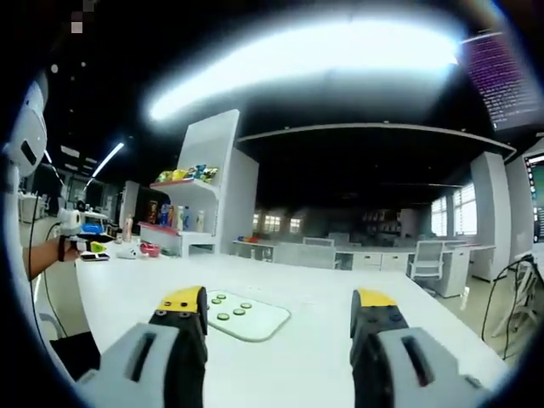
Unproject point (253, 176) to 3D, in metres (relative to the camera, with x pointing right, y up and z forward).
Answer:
(-0.655, 0.677, 4.185)

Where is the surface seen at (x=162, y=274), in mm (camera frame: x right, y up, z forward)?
(-496, -290, 590)

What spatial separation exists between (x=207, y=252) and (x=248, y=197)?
2.62 metres

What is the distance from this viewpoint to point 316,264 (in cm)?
117.6

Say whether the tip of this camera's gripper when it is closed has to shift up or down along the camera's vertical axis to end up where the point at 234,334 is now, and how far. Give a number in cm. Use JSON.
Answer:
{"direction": "down", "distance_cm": 21.8}

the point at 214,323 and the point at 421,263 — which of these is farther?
the point at 421,263

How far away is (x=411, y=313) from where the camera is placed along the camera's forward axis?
35.0cm

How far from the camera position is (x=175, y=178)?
128.1 cm

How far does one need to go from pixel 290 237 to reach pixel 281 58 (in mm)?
3764

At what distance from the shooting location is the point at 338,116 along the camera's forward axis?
2.54 meters

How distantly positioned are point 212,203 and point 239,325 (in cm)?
116.4

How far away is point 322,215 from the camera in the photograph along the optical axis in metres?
4.24

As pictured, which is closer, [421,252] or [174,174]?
[174,174]

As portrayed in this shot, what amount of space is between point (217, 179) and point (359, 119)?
7.917 ft

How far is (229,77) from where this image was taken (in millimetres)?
1608

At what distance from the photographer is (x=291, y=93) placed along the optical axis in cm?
223.4

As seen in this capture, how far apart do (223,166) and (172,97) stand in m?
1.60

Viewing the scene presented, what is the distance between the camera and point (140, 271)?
53.3cm

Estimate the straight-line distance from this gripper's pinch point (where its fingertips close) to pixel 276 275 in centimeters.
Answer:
80.7

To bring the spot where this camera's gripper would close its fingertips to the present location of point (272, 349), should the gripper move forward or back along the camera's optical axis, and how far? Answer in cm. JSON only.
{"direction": "forward", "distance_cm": 13.4}

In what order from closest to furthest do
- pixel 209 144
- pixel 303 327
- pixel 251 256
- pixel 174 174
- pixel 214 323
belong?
pixel 214 323, pixel 303 327, pixel 174 174, pixel 209 144, pixel 251 256

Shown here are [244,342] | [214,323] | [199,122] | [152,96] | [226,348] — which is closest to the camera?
[226,348]

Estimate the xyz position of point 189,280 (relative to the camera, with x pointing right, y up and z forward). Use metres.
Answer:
(-0.361, -0.300, 0.597)

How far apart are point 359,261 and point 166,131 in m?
4.27

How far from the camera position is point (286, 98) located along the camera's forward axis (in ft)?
7.72

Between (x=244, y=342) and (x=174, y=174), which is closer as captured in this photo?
(x=244, y=342)

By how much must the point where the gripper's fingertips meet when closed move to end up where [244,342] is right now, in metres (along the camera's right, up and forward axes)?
(-0.086, -0.221, 0.151)
